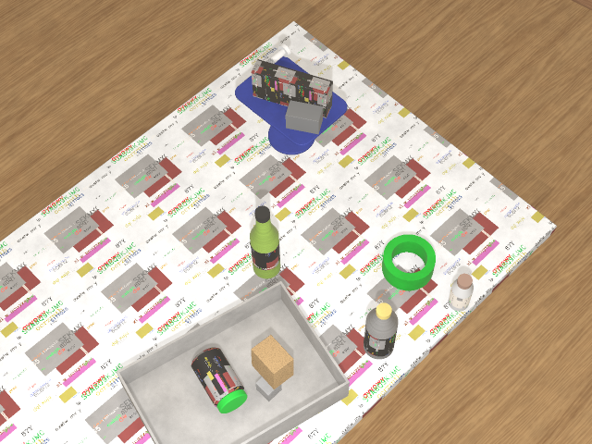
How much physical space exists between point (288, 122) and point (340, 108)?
129 millimetres

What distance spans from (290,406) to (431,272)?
411mm

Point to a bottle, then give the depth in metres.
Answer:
[380,331], 1.937 metres

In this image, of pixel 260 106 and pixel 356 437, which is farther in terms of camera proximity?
pixel 356 437

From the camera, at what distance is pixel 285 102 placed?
7.160 ft

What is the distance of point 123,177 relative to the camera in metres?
2.278

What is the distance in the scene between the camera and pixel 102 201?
2.246 m

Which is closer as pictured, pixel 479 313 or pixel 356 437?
pixel 356 437

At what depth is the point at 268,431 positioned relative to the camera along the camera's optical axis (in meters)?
1.904

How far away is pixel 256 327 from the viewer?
2082mm

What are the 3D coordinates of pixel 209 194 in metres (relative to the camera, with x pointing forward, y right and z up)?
(2.251, -0.196, 0.062)

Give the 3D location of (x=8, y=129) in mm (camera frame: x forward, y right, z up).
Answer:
(3355, -969, 311)

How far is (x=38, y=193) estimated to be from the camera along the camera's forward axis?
322.6 centimetres

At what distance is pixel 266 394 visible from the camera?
197.2 centimetres

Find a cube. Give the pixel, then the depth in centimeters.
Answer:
(266, 389), 197.5 centimeters

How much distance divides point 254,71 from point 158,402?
0.724 m

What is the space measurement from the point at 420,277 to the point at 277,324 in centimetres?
31.6

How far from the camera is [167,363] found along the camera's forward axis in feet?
6.706

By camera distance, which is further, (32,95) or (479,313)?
(32,95)
